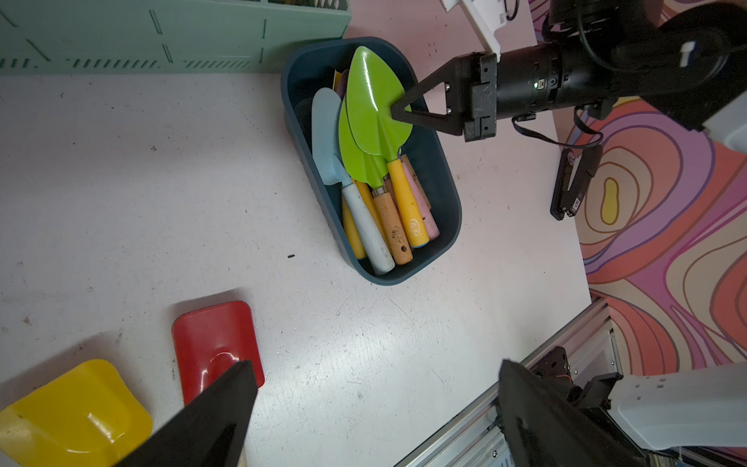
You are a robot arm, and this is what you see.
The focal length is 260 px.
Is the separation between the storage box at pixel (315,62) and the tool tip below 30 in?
yep

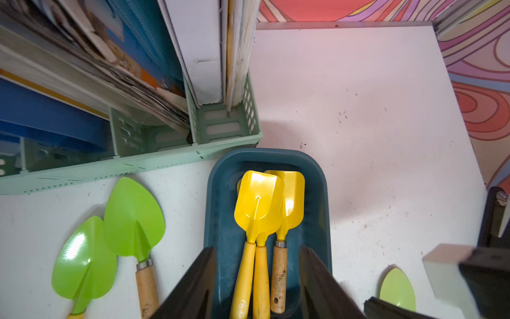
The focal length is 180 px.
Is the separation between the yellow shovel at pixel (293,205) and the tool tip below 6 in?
nope

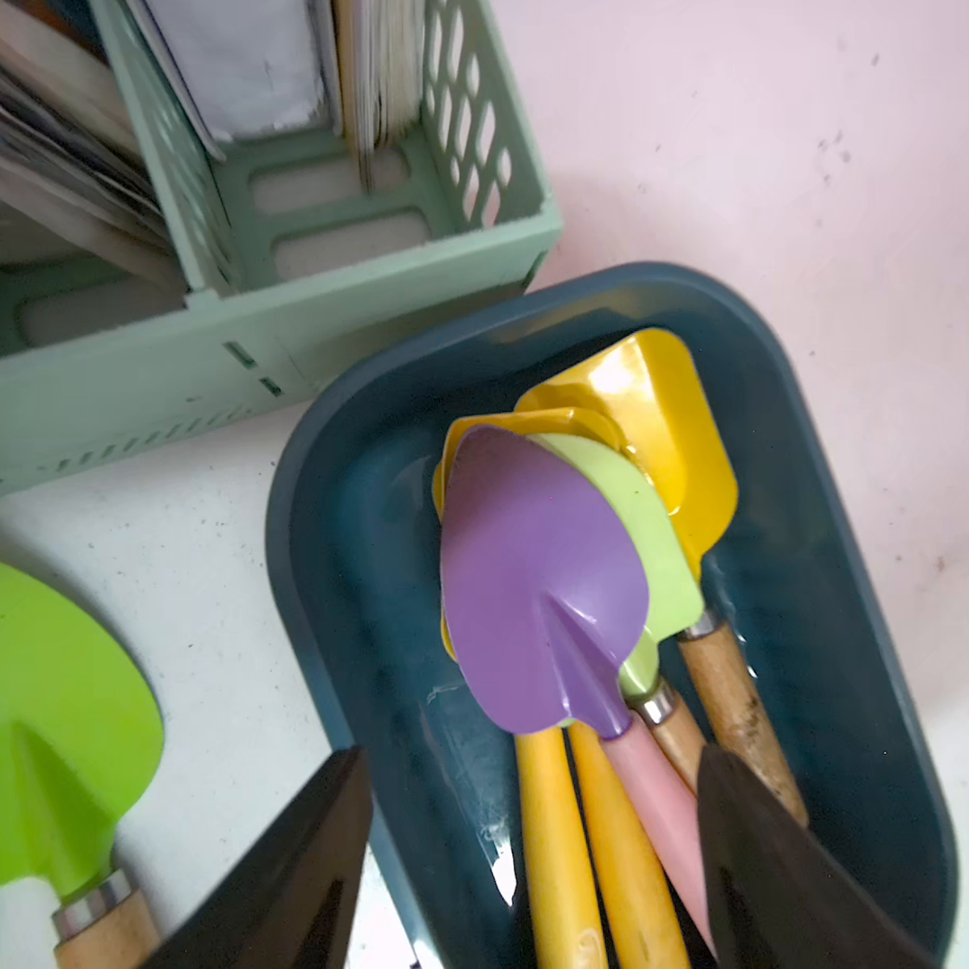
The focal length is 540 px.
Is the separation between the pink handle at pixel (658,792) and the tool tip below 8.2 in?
yep

